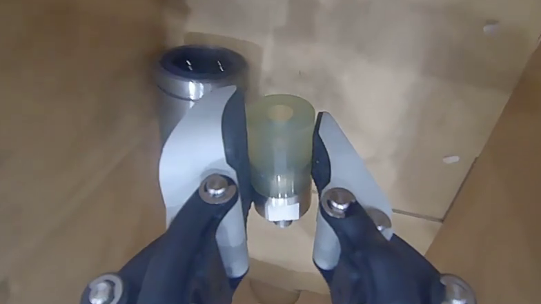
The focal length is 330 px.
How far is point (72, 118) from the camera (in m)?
0.141
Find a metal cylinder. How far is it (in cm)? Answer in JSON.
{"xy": [188, 73], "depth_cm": 17.2}
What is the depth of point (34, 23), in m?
0.105
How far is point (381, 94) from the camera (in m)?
0.210
